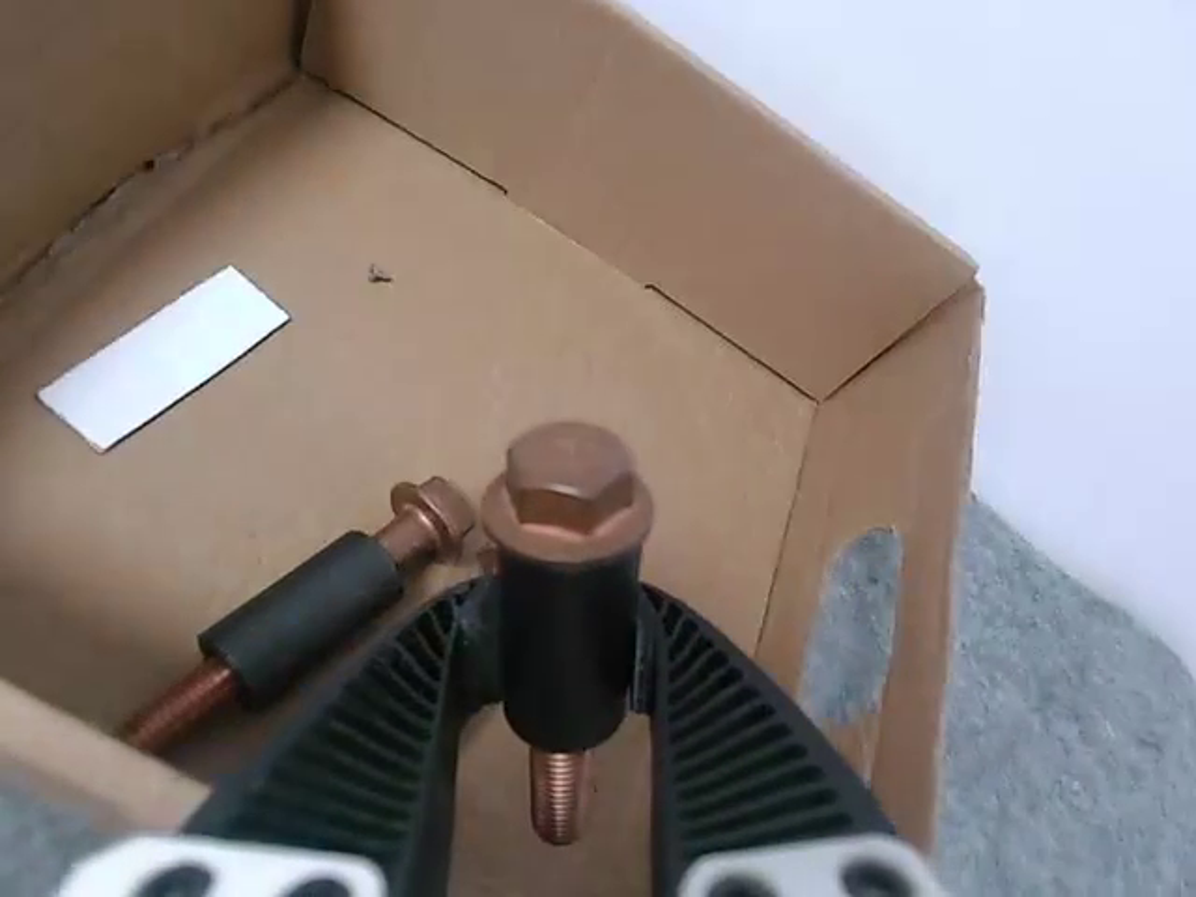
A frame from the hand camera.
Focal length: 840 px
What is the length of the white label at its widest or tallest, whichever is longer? ~0.049 m
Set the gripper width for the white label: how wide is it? ~0.018 m
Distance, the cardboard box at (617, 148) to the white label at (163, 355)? ~0.121 m
